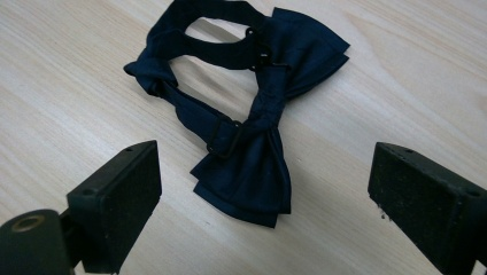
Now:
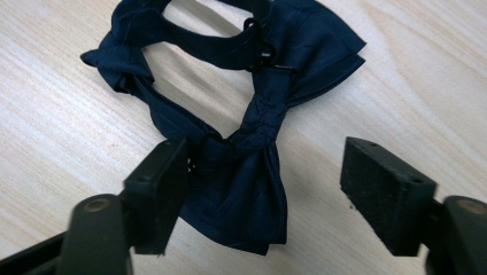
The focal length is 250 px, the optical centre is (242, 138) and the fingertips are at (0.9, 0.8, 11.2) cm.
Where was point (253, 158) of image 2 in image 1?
[259, 139]
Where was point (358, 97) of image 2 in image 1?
[348, 90]
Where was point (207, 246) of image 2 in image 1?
[224, 222]
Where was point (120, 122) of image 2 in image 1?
[151, 120]
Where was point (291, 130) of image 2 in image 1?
[291, 119]
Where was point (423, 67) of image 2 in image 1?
[403, 61]
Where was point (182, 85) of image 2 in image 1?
[200, 88]
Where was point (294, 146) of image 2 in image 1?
[295, 133]
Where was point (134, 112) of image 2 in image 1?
[163, 112]
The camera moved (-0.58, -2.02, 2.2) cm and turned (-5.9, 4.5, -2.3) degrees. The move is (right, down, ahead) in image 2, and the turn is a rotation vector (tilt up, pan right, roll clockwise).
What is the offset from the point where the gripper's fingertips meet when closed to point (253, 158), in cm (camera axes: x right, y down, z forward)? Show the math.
Match in image 1: (259, 139)
Lens distortion: small
Without the rotation = (259, 139) rotated by (5.9, -4.5, 2.3) degrees = (240, 113)
Parallax in y = 113 - 158 = -45 px
Pixels from centre = 113 - 138 = -25 px
Depth = (focal length * move down - pixels from centre * move ahead) / parallax = (250 * (-2.02) - (-25) * 2.2) / (-45) = (-505 - (-55)) / (-45) = -450 / (-45) = 10.0 cm
Right of the camera = (x - centre x) * depth / focal length = (253 - 242) * 10.0 / 250 = 0.4 cm
Down from the camera = (y - centre y) * depth / focal length = (158 - 138) * 10.0 / 250 = 0.8 cm
Offset = (right, down, depth) - fingertips = (0.4, 0.8, 10.0) - (0.9, 0.8, 11.2) = (-0.5, 0.0, -1.2) cm
Would the fingertips close on that exact spot? yes
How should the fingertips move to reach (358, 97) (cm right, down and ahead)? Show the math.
Match in image 1: (348, 90)
Lens distortion: small
Without the rotation = (348, 90) rotated by (5.9, -4.5, 2.3) degrees = (330, 68)
Parallax in y = 68 - 97 = -29 px
Pixels from centre = 68 - 138 = -70 px
Depth = (focal length * move down - pixels from centre * move ahead) / parallax = (250 * (-2.02) - (-70) * 2.2) / (-29) = (-505 - (-154)) / (-29) = -351 / (-29) = 12.1 cm
Right of the camera = (x - centre x) * depth / focal length = (358 - 242) * 12.1 / 250 = 5.6 cm
Down from the camera = (y - centre y) * depth / focal length = (97 - 138) * 12.1 / 250 = -2.0 cm
Offset = (right, down, depth) - fingertips = (5.6, -2.0, 12.1) - (0.9, 0.8, 11.2) = (4.7, -2.8, 0.9) cm
Would the fingertips close on that exact spot? no
